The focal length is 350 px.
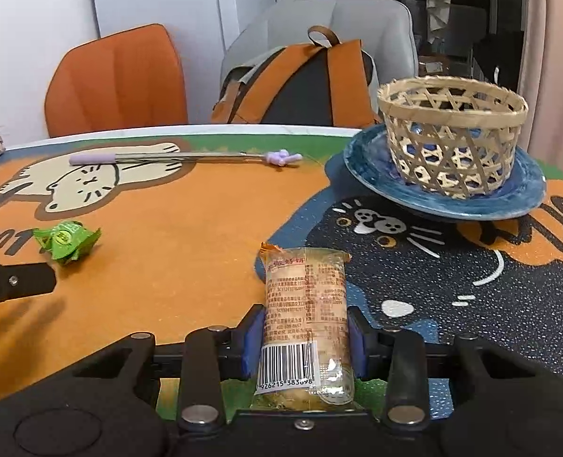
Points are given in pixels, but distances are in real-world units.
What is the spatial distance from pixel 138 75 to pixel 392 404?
1.089m

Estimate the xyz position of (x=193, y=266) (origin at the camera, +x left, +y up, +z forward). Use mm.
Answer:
(57, -24, 223)

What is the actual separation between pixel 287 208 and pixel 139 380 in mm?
204

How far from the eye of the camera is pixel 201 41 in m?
0.938

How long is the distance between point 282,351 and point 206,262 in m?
0.117

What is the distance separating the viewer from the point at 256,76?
67.1cm

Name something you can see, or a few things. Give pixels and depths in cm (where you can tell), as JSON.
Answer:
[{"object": "blue plate", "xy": [525, 196], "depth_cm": 19.5}, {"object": "clear-wrapped cake snack", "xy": [306, 323]}]

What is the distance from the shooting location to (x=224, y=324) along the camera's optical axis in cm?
18.3

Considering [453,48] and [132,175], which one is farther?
[453,48]

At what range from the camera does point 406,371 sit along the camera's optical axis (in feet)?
0.235

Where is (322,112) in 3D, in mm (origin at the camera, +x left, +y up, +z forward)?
(-69, 202, 586)

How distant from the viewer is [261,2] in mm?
1043

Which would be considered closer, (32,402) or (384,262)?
(32,402)

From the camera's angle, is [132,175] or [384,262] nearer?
[384,262]

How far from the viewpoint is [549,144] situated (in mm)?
1130

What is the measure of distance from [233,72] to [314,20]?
0.221 meters

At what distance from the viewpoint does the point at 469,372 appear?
67mm

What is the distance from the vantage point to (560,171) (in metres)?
0.275
